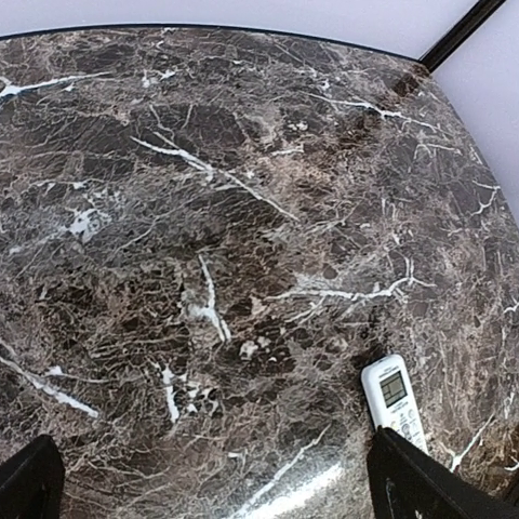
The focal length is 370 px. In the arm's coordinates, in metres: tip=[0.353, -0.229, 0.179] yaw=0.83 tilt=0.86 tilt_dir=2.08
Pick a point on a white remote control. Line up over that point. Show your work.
White remote control: at (391, 400)
Going straight down, the gripper lands at: (135, 426)
Offset right in the image ≈ 0.215 m
Offset up in the image ≈ 0.007 m
Image right, in the arm's axes = (cos(yaw), sin(yaw)) = (cos(0.83), sin(0.83)) = (0.675, 0.738)
Image up, in the arm's axes = (-sin(yaw), cos(yaw)) = (-0.738, 0.675)
Move = offset right × image right + offset up × image up = 0.215 × (0.675, 0.738) + 0.007 × (-0.738, 0.675) = (0.140, 0.163) m
New position = tip + move = (0.353, -0.229) + (0.140, 0.163) = (0.493, -0.066) m
Distance to move = √(0.140² + 0.163²) = 0.215 m
Lined up to begin with (within 0.02 m)? 0.215 ≥ 0.02, so no
